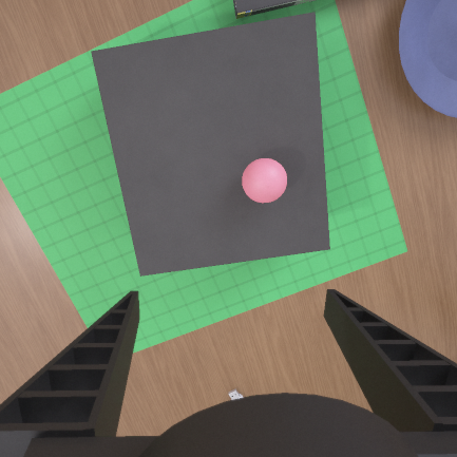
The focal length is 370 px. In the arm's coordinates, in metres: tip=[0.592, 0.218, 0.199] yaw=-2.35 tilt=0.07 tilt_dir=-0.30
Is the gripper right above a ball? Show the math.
Ball: at (264, 181)
Spot straight below the gripper: (215, 189)
Offset right in the picture ≈ 0.040 m
Offset up in the picture ≈ 0.015 m
Picture right, in the arm's axes = (cos(yaw), sin(yaw)) = (cos(-2.35), sin(-2.35)) = (-0.703, -0.711)
Picture up, in the arm's axes = (-sin(yaw), cos(yaw)) = (0.711, -0.703)
Move = offset right * picture right + offset up * picture up = 0.040 * (-0.703, -0.711) + 0.015 * (0.711, -0.703) = (-0.017, -0.039) m
New position = tip + move = (0.592, 0.218) + (-0.017, -0.039) = (0.575, 0.179) m
Length of the move = sqrt((-0.017)^2 + (-0.039)^2) = 0.043 m
Lined up (within 0.02 m)? 0.043 >= 0.02, so no
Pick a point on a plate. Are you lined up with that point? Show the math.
Plate: at (454, 27)
Spot straight below the gripper: (215, 189)
Offset right in the picture ≈ 0.254 m
Offset up in the picture ≈ 0.158 m
Picture right, in the arm's axes = (cos(yaw), sin(yaw)) = (cos(-2.35), sin(-2.35)) = (-0.703, -0.711)
Picture up, in the arm's axes = (-sin(yaw), cos(yaw)) = (0.711, -0.703)
Move = offset right * picture right + offset up * picture up = 0.254 * (-0.703, -0.711) + 0.158 * (0.711, -0.703) = (-0.066, -0.292) m
New position = tip + move = (0.592, 0.218) + (-0.066, -0.292) = (0.526, -0.074) m
Length of the move = sqrt((-0.066)^2 + (-0.292)^2) = 0.299 m
Lined up (within 0.02 m)? 0.299 >= 0.02, so no
